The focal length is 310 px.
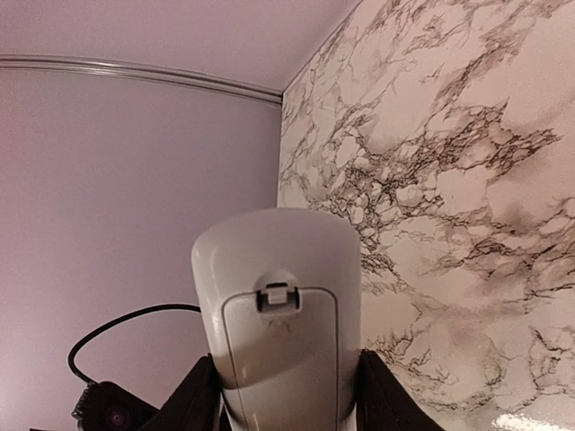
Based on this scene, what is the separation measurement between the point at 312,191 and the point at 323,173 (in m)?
0.044

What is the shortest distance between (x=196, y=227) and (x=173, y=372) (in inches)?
12.88

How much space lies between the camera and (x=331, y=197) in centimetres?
44.5

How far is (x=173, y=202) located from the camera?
653 millimetres

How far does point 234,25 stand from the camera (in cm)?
52.2

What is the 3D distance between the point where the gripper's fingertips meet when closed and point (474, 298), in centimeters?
19.0

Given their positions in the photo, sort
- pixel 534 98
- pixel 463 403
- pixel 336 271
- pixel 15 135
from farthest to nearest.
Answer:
pixel 15 135
pixel 463 403
pixel 534 98
pixel 336 271

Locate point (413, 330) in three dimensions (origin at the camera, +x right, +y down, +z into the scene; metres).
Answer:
(0.127, 0.112, 0.263)

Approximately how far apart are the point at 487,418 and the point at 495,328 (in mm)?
74

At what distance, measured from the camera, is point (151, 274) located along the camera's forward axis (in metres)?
0.611

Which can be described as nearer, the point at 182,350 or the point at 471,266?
the point at 471,266

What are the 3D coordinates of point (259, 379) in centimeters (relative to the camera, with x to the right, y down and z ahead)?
(-0.6, 4.2, 7.1)

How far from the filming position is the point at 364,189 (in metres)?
0.374

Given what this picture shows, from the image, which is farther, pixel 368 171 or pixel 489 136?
pixel 368 171

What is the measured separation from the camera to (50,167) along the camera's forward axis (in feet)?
1.828

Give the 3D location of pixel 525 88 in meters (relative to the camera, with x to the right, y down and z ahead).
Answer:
(0.187, -0.096, 0.173)

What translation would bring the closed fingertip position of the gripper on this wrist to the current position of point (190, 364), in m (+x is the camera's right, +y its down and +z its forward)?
(-0.199, 0.279, 0.511)

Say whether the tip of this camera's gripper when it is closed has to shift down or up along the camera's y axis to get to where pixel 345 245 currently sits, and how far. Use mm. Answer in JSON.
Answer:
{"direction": "up", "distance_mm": 43}

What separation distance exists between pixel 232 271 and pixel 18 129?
2.611 ft

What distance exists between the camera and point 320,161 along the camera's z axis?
493mm

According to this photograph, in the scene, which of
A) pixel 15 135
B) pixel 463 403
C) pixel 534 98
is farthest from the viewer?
pixel 15 135

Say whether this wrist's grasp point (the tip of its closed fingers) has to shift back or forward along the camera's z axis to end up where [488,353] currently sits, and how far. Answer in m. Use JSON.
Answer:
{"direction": "forward", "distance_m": 0.089}

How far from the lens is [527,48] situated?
165mm

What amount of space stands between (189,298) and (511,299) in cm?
59.6

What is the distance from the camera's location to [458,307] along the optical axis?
22.1 cm

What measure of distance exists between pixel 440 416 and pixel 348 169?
0.318 meters

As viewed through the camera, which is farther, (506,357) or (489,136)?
(489,136)
